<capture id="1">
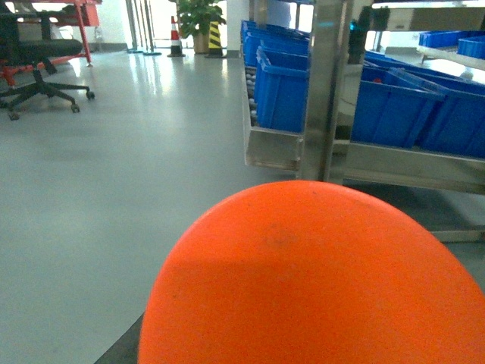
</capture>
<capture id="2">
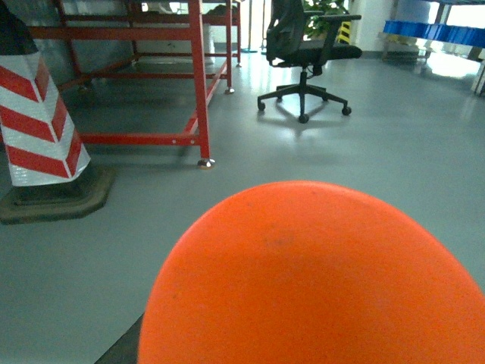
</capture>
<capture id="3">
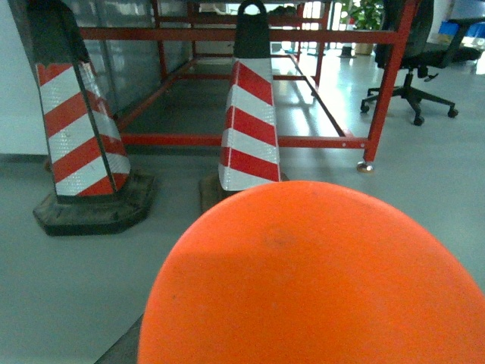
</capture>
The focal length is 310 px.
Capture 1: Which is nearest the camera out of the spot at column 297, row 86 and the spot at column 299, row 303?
The spot at column 299, row 303.

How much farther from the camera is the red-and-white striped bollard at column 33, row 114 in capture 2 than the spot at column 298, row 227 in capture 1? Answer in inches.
35.6 inches.

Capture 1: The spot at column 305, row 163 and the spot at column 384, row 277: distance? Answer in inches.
28.1 inches.

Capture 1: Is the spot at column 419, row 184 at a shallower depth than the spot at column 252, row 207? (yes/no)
No.

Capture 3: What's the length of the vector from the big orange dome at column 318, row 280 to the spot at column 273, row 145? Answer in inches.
37.5 inches.

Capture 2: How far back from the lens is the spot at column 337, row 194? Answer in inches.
3.5 inches.

